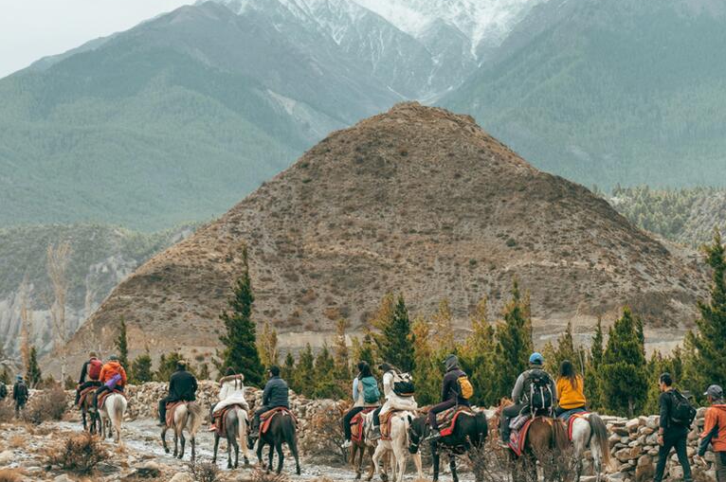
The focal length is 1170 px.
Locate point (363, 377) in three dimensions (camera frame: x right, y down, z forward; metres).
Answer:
(0.01, 2.75, 23.48)

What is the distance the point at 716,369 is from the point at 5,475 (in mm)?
21782

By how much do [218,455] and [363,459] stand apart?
233 inches

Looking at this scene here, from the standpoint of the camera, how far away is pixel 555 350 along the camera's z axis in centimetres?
5494

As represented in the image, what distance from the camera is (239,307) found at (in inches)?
2094

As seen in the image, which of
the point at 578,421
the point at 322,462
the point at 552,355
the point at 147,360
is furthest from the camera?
the point at 147,360

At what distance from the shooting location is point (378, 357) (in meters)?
50.7

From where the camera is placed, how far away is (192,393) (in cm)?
2875

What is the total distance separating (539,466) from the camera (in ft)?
60.7

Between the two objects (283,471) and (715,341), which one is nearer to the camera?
(283,471)

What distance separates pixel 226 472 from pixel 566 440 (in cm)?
861

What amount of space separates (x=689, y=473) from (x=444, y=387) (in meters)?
4.49

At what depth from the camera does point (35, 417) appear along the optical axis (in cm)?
4025

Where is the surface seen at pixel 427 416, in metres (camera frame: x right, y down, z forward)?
(1.18, 3.18, 21.10)

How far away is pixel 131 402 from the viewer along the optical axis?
48.9m

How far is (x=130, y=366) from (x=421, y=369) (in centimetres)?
2988

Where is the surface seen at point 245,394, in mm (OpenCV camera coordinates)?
(-4116, 5410, 41140)

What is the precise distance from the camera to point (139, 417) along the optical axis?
47573 millimetres

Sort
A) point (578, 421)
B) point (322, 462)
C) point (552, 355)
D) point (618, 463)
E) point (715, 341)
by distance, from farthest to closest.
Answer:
1. point (552, 355)
2. point (715, 341)
3. point (322, 462)
4. point (618, 463)
5. point (578, 421)

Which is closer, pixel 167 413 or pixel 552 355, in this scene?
pixel 167 413

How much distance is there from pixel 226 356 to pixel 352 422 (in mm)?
30668

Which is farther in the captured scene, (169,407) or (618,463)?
(169,407)

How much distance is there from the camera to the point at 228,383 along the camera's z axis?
2623 centimetres
